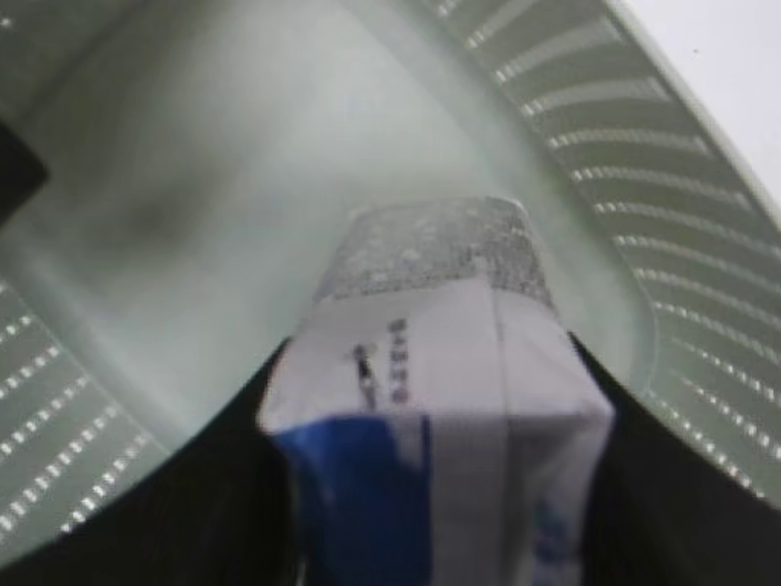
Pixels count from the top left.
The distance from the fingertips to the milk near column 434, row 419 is 0.039 m.
